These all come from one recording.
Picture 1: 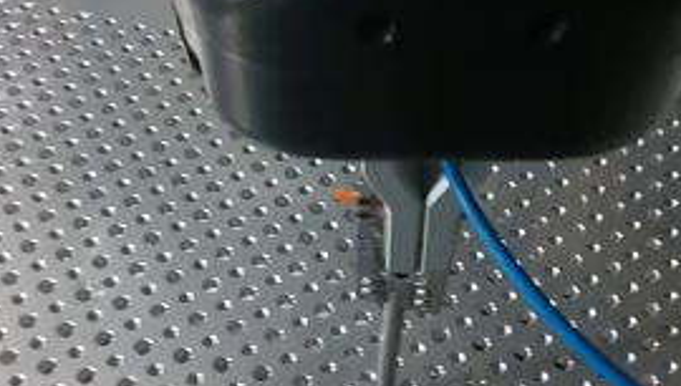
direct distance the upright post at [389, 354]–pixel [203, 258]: 0.136 meters
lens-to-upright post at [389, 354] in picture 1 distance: 0.309 meters
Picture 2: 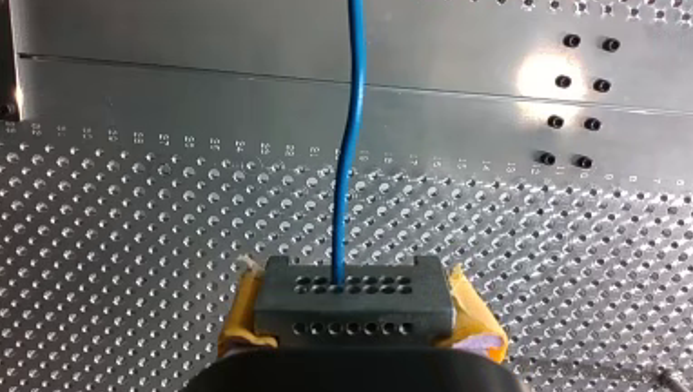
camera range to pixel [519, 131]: 0.437 meters
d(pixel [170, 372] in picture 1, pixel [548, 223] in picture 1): 0.213 meters
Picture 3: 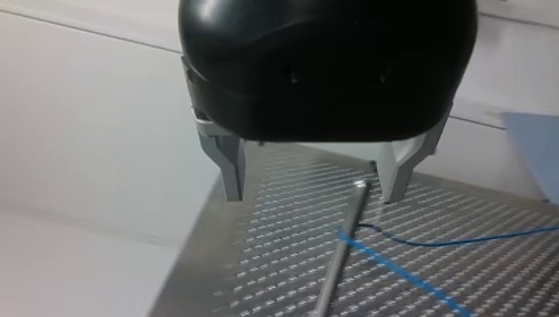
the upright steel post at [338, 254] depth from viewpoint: 0.280 meters
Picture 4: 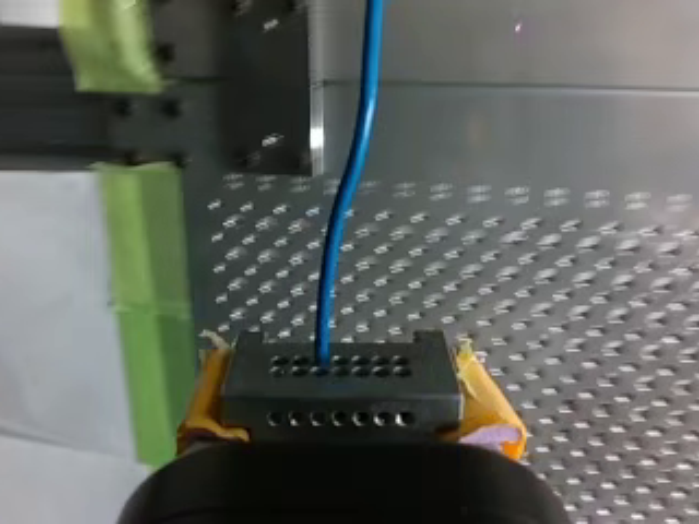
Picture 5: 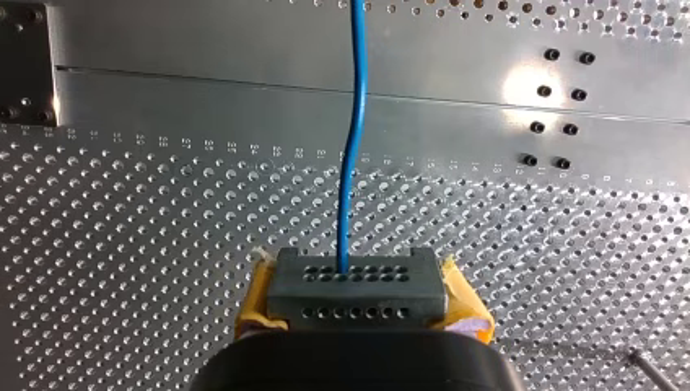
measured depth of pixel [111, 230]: 0.460 meters
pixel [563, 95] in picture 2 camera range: 0.430 meters
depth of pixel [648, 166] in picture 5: 0.443 meters
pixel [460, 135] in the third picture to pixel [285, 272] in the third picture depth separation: 0.797 meters
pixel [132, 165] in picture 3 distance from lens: 1.319 meters
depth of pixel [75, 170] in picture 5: 0.442 meters
